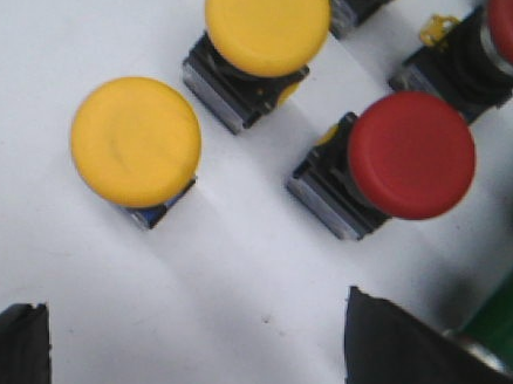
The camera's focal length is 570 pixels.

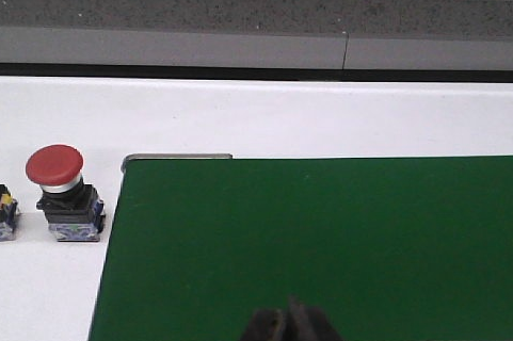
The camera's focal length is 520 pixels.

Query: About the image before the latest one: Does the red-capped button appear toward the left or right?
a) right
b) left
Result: a)
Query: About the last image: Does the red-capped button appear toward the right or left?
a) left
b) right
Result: a)
